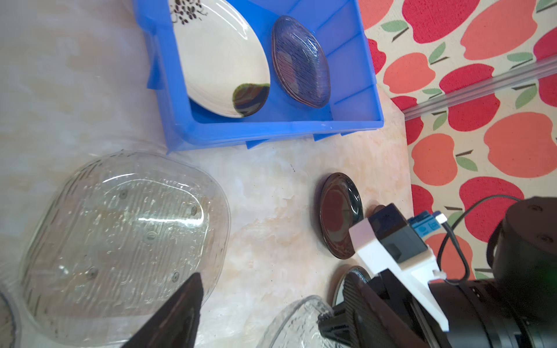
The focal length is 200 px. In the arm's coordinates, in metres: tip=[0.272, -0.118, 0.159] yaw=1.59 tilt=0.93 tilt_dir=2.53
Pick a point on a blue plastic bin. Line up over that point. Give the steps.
Blue plastic bin: at (196, 128)
Spot straight below the gripper: (184, 250)
Offset right in the picture ≈ -0.027 m (as if seen from straight overhead; perspective puts the point's pixel right of the landing spot)
Offset up in the picture ≈ 0.086 m
Picture right, in the arm's axes = (cos(yaw), sin(yaw)) = (cos(1.59), sin(1.59)) = (-0.019, 1.000)
Picture up, in the arm's axes = (-sin(yaw), cos(yaw)) = (-1.000, -0.019)
Move = offset right × picture right + offset up × picture up = -0.027 × (-0.019, 1.000) + 0.086 × (-1.000, -0.019) = (-0.085, -0.029) m
New position = tip + move = (0.272, -0.118) + (-0.085, -0.029) = (0.187, -0.147) m
Distance to move = √((-0.085)² + (-0.029)²) = 0.090 m
Lined up already (within 0.02 m)? 0.090 ≥ 0.02, so no
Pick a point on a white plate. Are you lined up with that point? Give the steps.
White plate: at (223, 59)
Spot straight below the gripper: (184, 250)
Offset right in the picture ≈ 0.022 m
Offset up in the picture ≈ 0.223 m
Picture right, in the arm's axes = (cos(yaw), sin(yaw)) = (cos(1.59), sin(1.59)) = (-0.019, 1.000)
Picture up, in the arm's axes = (-sin(yaw), cos(yaw)) = (-1.000, -0.019)
Move = offset right × picture right + offset up × picture up = 0.022 × (-0.019, 1.000) + 0.223 × (-1.000, -0.019) = (-0.223, 0.018) m
New position = tip + move = (0.272, -0.118) + (-0.223, 0.018) = (0.049, -0.100) m
Distance to move = √((-0.223)² + 0.018²) = 0.224 m
Lined up (within 0.02 m)? 0.224 ≥ 0.02, so no
